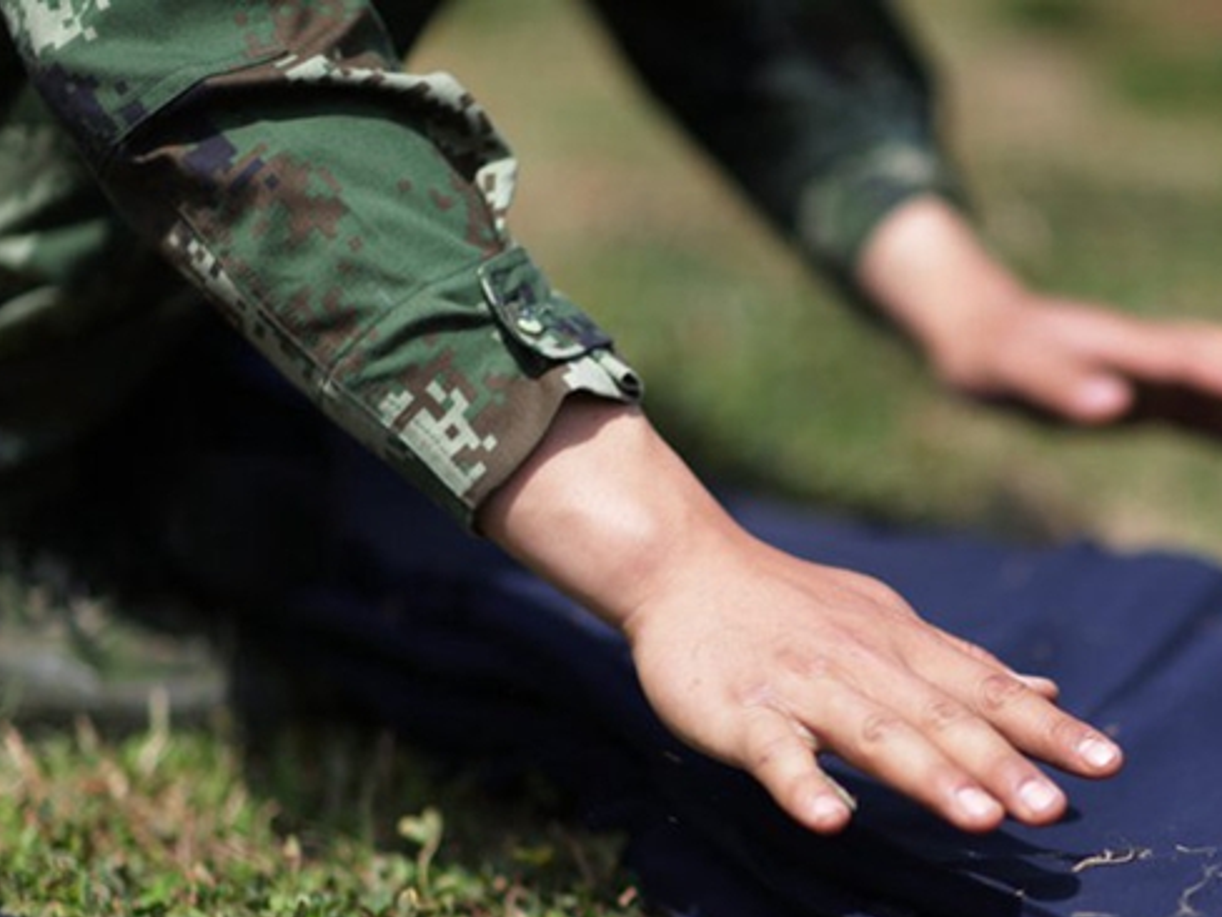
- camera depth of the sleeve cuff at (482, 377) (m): 1.134
